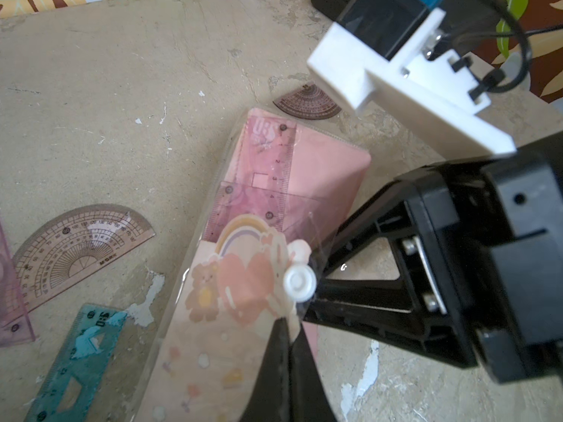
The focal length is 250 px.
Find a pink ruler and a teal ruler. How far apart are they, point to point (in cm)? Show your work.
Pink ruler: pixel (16, 325), depth ≈ 16.0 cm
Teal ruler: pixel (76, 372), depth ≈ 15.3 cm
Offset across the image ≈ 5.0 cm
Depth offset = 16.0 - 15.3 = 0.7 cm
Straight-line distance = √(offset across the image² + depth offset²) = √(5.0² + 0.7²) = 5.0 cm
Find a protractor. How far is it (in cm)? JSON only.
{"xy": [91, 235], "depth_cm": 19.3}
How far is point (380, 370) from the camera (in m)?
0.17
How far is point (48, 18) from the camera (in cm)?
31.7
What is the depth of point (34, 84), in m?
0.26
